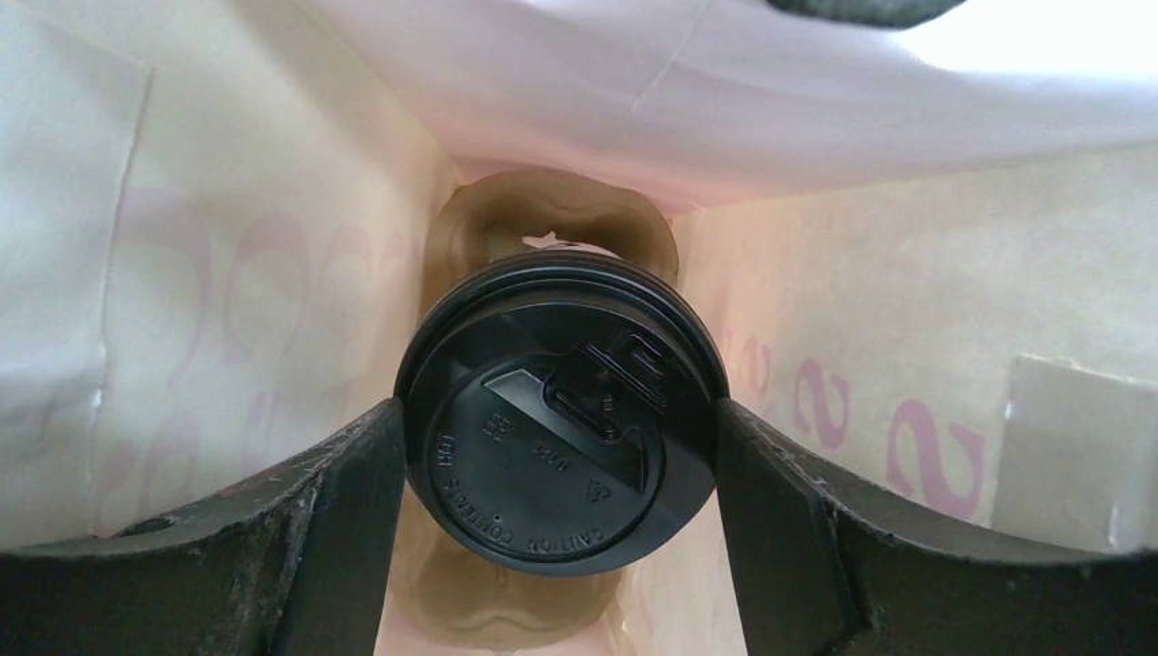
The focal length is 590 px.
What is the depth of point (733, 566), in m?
0.13
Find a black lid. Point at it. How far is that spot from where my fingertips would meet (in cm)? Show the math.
Where the fingertips would meet: at (563, 413), depth ≈ 14.9 cm
Black lid: at (560, 386), depth ≈ 13.6 cm
Forward = object depth - fingertip depth = 13.6 - 14.9 = -1.3 cm
Right of the fingertips ≈ 0.0 cm
Down from the fingertips ≈ -0.8 cm
Total distance = √(forward² + right² + down²) = √((-1.3)² + 0.0² + (-0.8)²) = 1.5 cm
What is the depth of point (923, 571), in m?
0.06
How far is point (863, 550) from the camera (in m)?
0.07
